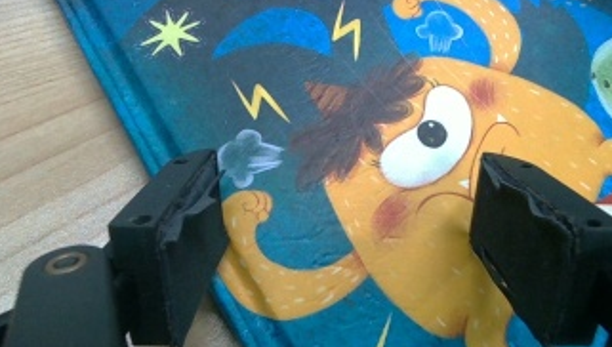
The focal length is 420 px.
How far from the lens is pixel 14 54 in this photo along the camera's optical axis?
0.416 ft

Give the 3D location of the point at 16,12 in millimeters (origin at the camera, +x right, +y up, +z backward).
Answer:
(-91, 51, -135)

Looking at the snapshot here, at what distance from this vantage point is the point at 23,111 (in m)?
0.119

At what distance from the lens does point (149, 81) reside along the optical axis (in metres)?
0.116

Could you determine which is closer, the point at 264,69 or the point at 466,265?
the point at 466,265

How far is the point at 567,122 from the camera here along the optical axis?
122 millimetres

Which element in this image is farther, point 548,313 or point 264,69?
point 264,69

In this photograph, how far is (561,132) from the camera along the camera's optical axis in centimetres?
12.0

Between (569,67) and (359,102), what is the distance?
0.242 ft

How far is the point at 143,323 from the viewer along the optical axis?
69mm

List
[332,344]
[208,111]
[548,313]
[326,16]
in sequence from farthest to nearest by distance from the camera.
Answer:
[326,16]
[208,111]
[332,344]
[548,313]

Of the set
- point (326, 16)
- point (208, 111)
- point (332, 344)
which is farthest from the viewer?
point (326, 16)

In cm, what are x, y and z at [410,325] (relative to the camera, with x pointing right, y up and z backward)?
(2.4, -3.5, -9.3)

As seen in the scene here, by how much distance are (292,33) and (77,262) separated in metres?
0.090

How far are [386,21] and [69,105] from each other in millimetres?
100

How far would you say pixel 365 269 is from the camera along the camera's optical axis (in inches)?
3.83

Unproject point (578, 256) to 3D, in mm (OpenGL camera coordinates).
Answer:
(44, -13, -64)

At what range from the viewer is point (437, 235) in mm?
102

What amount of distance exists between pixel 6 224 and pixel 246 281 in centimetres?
6.2

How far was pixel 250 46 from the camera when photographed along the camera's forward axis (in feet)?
0.408

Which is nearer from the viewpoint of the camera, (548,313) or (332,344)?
(548,313)

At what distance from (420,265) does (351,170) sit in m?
0.029

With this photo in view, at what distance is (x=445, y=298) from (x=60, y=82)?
0.405ft
